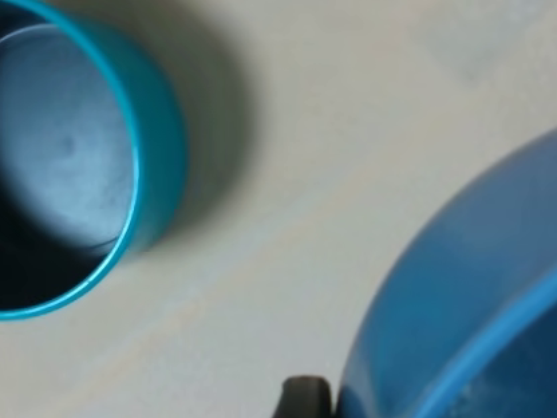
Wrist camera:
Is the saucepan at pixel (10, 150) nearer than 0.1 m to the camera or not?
Nope.
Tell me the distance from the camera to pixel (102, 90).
Around 0.329 m.
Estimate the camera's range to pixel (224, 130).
Around 0.325 m.
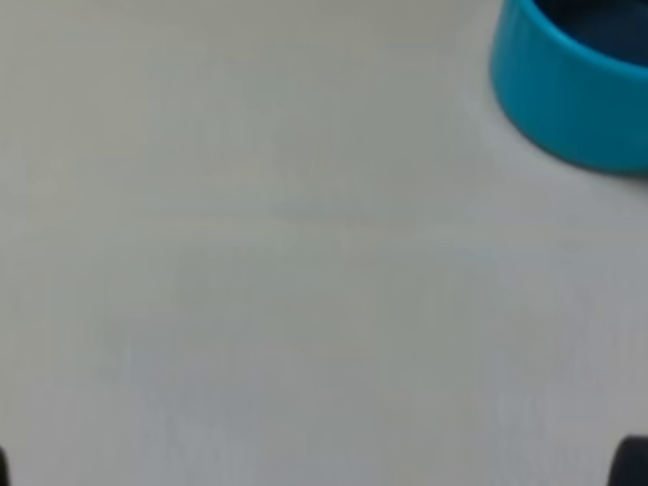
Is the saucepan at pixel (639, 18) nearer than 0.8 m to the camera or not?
Yep.
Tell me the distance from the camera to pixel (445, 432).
Around 0.388 m.
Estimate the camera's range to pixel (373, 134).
Around 0.461 m.
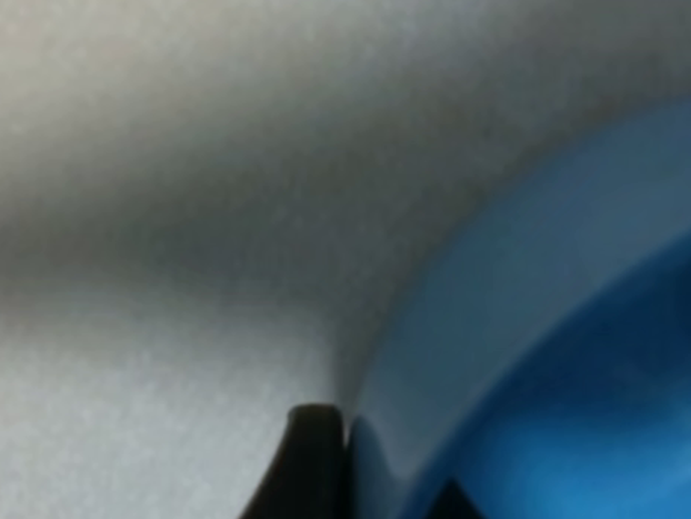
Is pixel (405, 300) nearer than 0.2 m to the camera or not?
Yep.
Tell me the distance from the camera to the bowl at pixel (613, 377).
Around 0.138 m.
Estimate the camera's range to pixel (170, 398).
Around 0.137 m.
